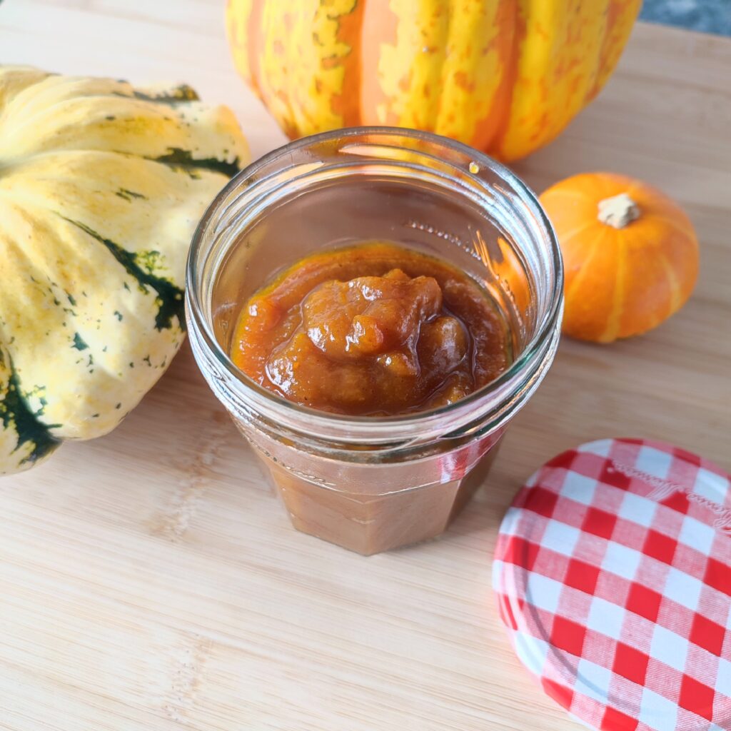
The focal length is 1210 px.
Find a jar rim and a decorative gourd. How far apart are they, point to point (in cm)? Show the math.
Jar rim: at (402, 418), depth ≈ 25.8 cm
Decorative gourd: at (620, 254), depth ≈ 33.4 cm
Difference in the image plane ≈ 7.5 cm
Depth difference = 33.4 − 25.8 = 7.6 cm
Distance = √(difference in the image plane² + depth difference²) = √(7.5² + 7.6²) = 10.7 cm
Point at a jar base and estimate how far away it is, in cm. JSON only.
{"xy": [375, 511], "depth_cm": 30.3}
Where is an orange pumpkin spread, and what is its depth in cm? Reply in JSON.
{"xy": [371, 333], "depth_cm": 28.4}
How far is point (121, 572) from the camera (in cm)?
31.9
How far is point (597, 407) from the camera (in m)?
0.35
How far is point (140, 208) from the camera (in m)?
0.32
